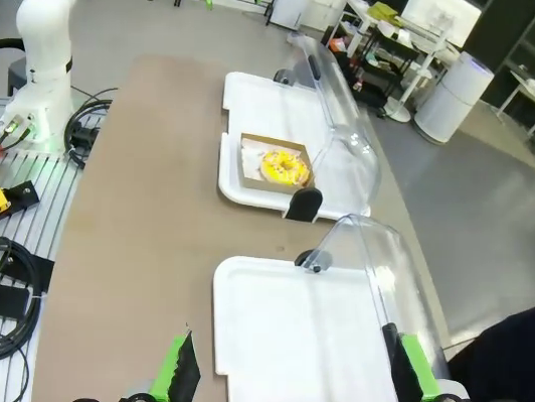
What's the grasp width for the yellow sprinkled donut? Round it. 0.09 meters
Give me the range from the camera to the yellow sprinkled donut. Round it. 0.69 meters
